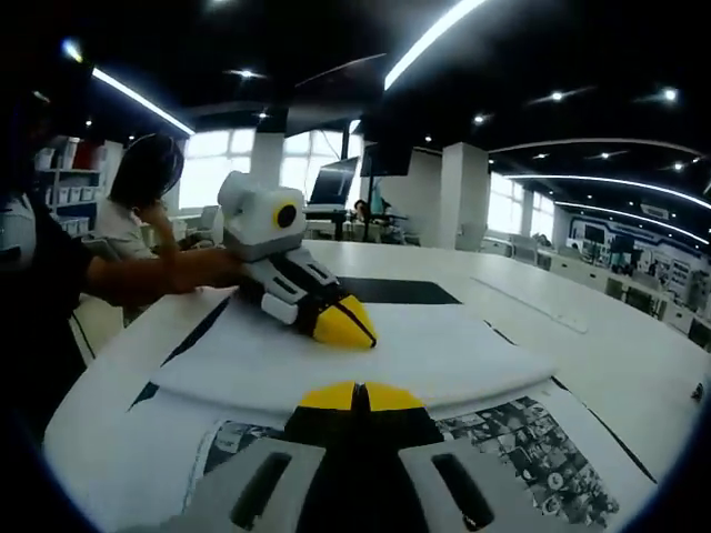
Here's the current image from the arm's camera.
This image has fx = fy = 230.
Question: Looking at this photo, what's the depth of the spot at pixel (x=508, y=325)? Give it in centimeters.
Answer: 25.2 cm

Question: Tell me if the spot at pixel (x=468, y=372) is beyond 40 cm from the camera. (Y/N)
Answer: N

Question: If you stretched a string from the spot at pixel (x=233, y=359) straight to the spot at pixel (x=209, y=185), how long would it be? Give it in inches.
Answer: 199.6 in

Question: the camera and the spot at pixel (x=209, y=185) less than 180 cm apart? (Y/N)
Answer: N

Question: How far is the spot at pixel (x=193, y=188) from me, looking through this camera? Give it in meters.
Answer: 3.715 m

